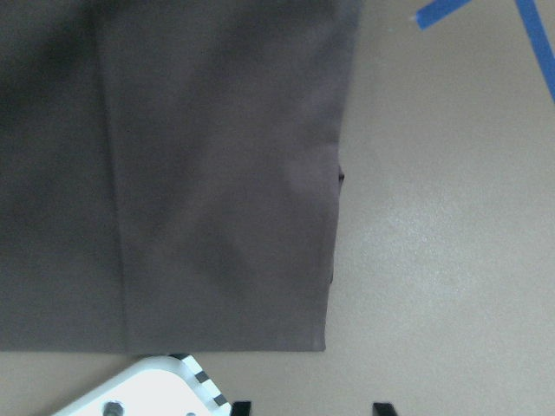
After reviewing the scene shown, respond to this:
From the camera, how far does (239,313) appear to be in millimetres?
231

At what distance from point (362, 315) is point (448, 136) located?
0.12 meters

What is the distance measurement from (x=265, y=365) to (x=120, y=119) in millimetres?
163

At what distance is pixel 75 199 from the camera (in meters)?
0.21

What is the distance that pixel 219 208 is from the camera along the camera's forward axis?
21.6 centimetres

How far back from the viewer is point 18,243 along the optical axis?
0.685 ft

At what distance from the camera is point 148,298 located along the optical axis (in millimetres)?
222

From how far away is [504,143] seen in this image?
0.23 metres

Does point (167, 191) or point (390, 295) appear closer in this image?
point (167, 191)

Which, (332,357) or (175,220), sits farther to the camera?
(332,357)

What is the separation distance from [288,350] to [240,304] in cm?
4.2

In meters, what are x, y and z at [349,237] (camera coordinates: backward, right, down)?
(-0.233, 0.041, 0.018)

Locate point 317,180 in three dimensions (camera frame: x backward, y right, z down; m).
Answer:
(-0.222, 0.022, -0.014)

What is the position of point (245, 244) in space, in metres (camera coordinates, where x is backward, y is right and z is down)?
(-0.222, -0.018, 0.021)

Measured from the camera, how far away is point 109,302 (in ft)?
0.72

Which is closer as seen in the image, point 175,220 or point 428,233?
point 175,220

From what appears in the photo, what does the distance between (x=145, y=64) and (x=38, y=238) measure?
10.6 cm

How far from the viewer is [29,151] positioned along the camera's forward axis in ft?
0.66

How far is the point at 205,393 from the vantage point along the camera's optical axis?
24.0 cm

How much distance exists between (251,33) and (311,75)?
0.122 feet

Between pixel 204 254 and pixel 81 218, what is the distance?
0.217ft
